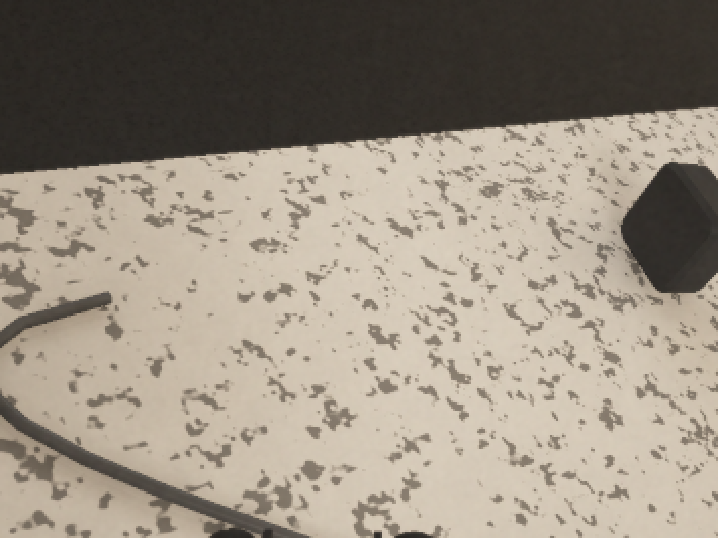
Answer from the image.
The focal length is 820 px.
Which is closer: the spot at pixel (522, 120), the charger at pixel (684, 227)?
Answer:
the charger at pixel (684, 227)
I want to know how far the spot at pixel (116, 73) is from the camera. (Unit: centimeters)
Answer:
141cm
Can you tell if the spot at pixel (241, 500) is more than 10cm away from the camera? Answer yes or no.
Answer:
yes
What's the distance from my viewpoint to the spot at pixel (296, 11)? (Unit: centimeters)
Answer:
175cm
